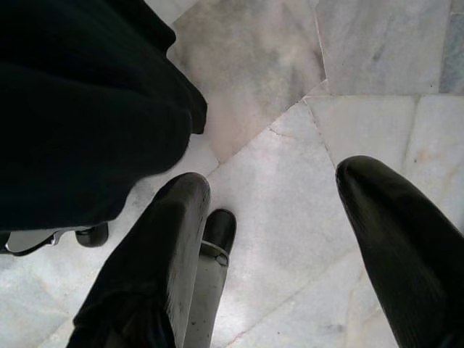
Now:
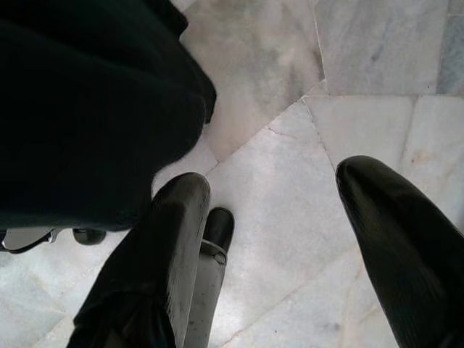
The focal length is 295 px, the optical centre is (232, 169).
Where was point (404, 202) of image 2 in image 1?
on the gripper
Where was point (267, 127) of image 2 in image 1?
[268, 128]
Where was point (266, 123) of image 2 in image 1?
[267, 124]
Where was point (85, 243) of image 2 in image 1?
[87, 245]
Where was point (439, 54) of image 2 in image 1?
[442, 52]
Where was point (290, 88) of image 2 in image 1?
[291, 89]
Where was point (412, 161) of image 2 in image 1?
[415, 161]
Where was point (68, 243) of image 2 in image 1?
[71, 245]
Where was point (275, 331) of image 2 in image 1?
[278, 333]
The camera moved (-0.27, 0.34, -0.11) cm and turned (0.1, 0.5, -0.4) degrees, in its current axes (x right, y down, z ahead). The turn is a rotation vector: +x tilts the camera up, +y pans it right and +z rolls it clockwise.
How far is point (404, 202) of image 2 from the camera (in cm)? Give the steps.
Same point in image 1: it moves with the camera, so can't triangulate
Depth by eye ~ 7.0 cm
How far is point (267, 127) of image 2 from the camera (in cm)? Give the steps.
Same point in image 1: (268, 128)
Lens distortion: small
With the camera's turn undone = (268, 128) rotated by (-0.1, -0.5, 0.4) degrees = (266, 129)
Disparity in y = 129 - 127 = 2 px, too small to triangulate
Depth by eye ~ 62.7 cm
